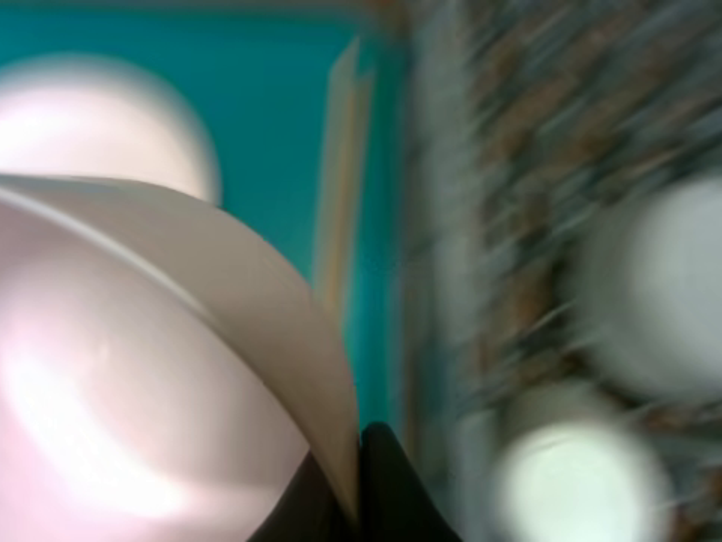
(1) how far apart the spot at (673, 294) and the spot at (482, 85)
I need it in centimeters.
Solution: 18.9
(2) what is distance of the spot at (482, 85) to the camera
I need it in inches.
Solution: 13.2
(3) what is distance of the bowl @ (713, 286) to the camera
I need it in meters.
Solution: 0.222
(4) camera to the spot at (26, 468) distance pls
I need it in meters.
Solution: 0.105
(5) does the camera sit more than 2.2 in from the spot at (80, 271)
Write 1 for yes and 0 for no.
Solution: 1
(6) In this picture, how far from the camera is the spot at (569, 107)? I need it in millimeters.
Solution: 335
